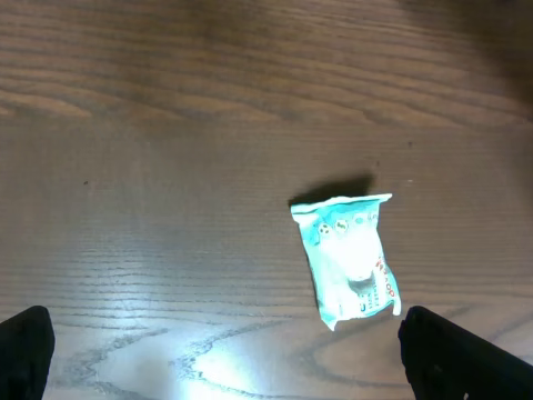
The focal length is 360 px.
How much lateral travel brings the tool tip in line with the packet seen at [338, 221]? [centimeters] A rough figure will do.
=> right 10
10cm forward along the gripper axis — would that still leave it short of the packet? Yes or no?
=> yes
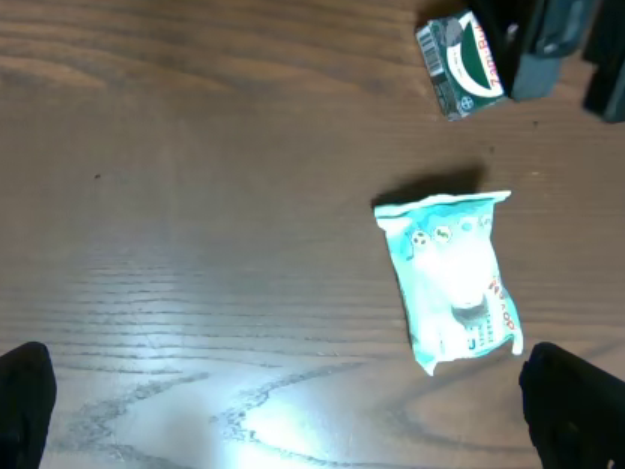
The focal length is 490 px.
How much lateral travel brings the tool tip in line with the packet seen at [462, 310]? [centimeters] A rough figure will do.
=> right 12
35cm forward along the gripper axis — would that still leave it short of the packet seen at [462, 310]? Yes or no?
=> no
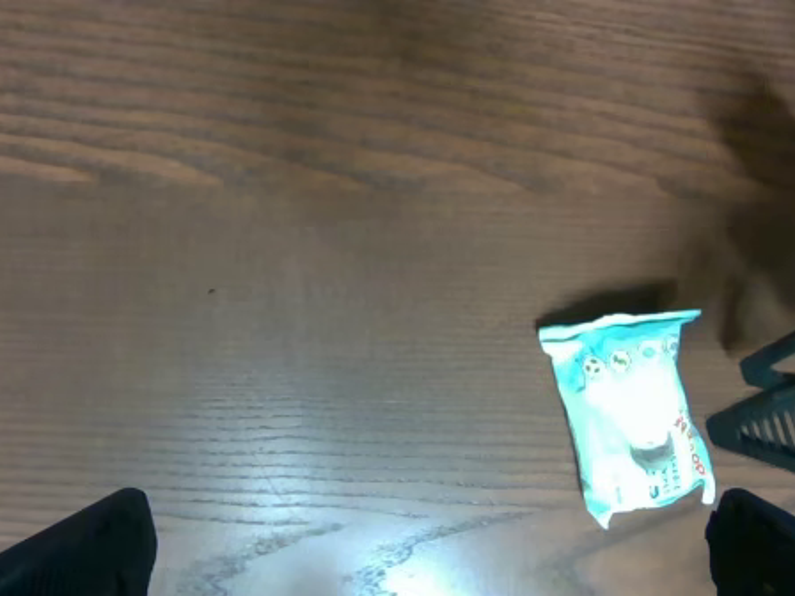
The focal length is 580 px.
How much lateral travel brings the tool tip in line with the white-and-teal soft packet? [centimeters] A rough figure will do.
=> right 12
